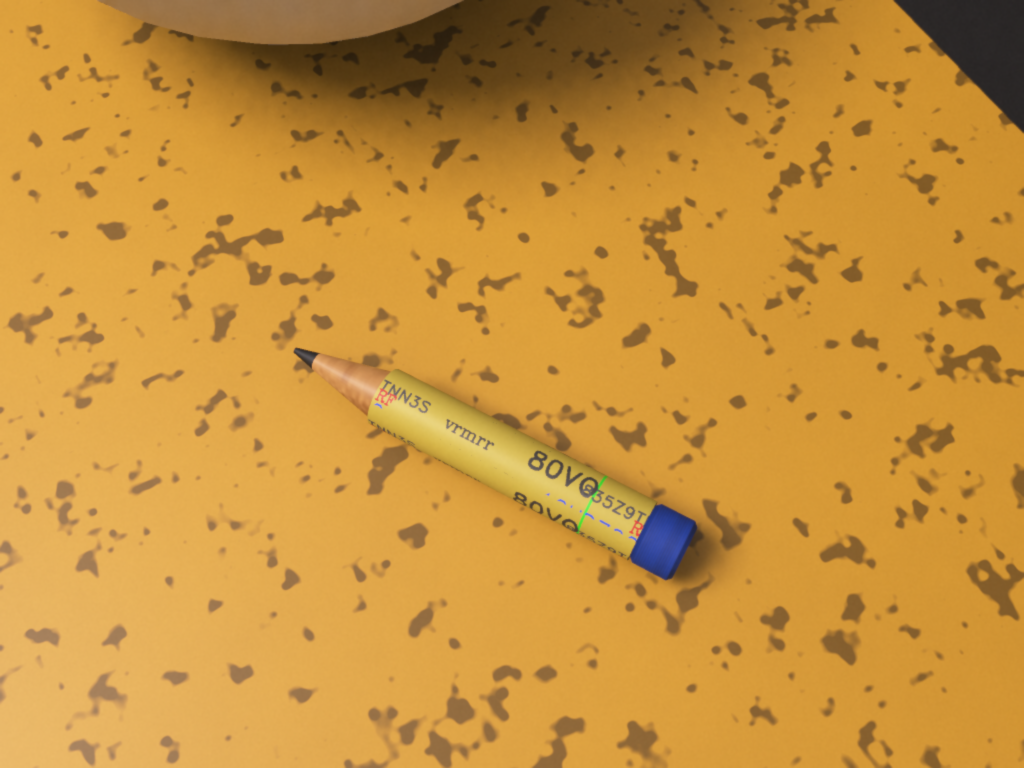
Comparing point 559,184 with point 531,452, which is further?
point 559,184

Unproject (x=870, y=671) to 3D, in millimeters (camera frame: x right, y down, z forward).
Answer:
(75, 60, 220)

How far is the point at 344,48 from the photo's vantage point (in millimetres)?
292

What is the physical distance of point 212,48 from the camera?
29.2 centimetres

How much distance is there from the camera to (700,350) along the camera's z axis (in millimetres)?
252

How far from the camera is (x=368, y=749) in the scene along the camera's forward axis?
0.213 meters

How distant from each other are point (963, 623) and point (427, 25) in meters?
0.206

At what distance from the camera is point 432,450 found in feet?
0.757

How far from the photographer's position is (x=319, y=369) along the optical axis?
0.786 ft

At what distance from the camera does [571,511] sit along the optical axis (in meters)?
0.222

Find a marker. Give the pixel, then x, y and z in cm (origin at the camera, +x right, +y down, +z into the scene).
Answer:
(513, 463), at (0.0, 1.7, 22.5)

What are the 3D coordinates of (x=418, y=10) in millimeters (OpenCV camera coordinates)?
(-22, -88, 247)

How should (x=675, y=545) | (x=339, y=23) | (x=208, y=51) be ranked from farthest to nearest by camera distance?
(x=208, y=51) → (x=339, y=23) → (x=675, y=545)

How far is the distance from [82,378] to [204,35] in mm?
87

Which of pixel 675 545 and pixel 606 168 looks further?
pixel 606 168

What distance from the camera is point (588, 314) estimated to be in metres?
0.256

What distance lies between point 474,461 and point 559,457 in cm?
1.8

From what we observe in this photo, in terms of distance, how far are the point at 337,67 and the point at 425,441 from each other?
119 mm
